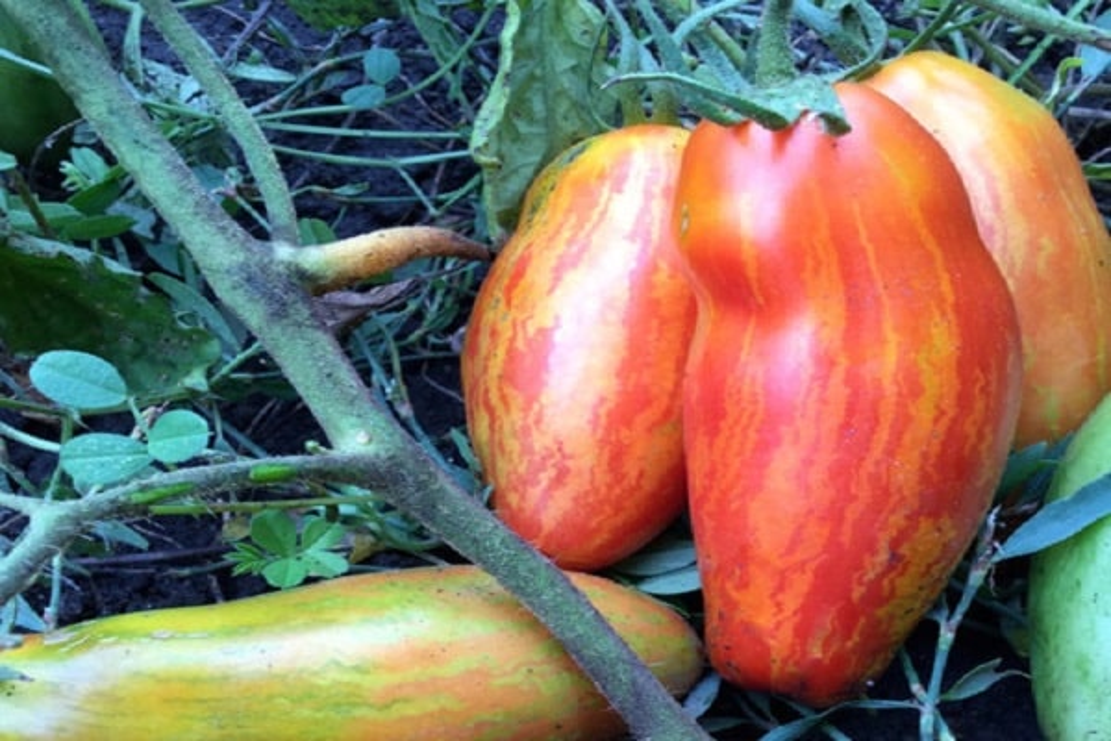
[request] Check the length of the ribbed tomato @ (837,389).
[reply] 119 mm
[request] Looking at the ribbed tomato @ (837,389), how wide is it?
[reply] 63 mm
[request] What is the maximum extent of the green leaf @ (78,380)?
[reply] 19 mm
